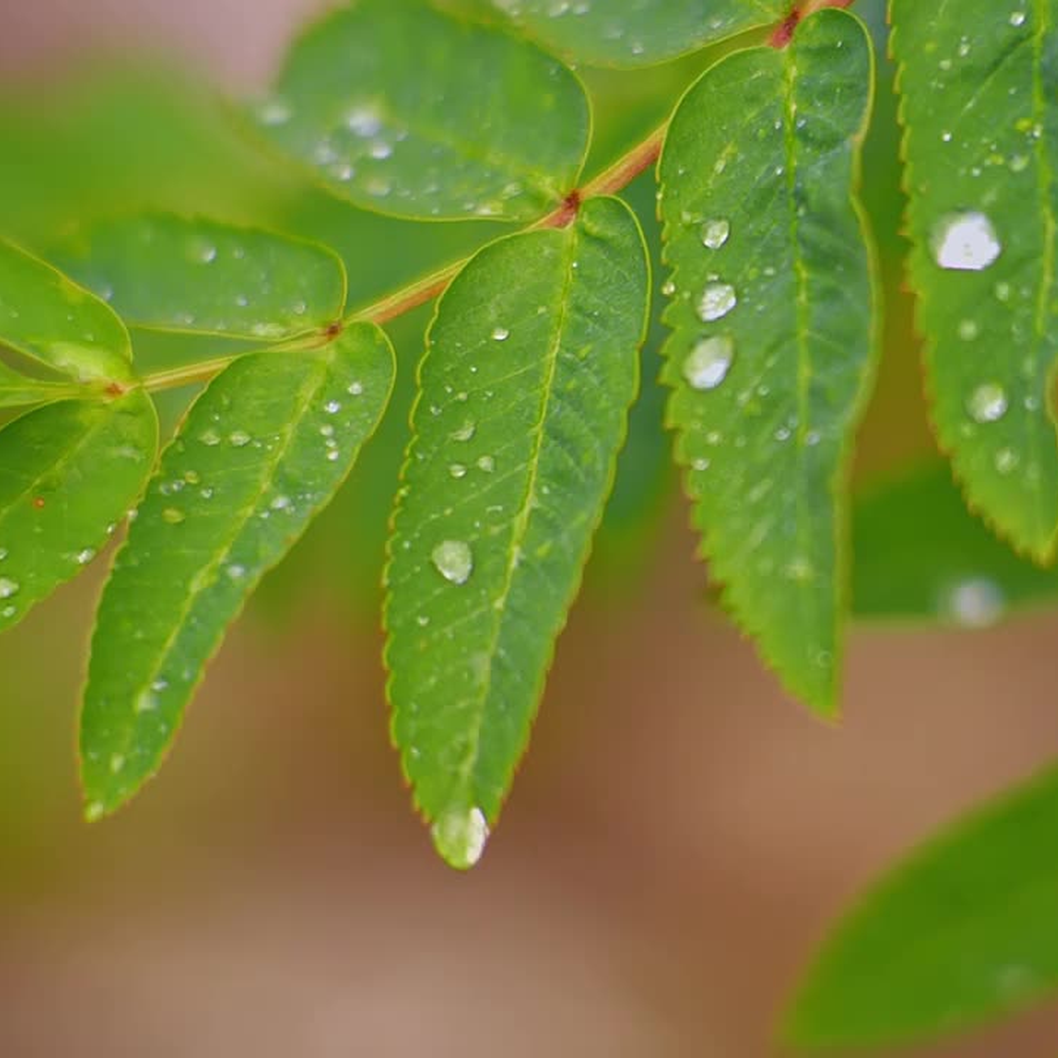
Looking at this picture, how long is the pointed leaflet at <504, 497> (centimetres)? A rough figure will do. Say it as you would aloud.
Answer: four centimetres
